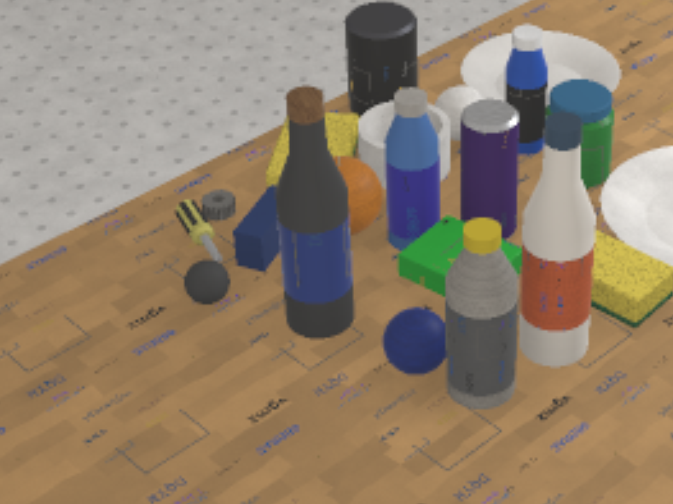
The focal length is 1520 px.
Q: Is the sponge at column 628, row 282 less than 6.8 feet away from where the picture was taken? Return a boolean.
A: true
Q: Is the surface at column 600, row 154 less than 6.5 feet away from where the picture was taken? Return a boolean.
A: true
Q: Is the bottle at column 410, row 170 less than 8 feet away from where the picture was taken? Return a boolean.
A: true
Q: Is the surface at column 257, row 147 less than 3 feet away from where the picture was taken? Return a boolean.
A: false
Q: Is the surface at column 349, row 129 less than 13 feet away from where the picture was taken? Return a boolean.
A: true
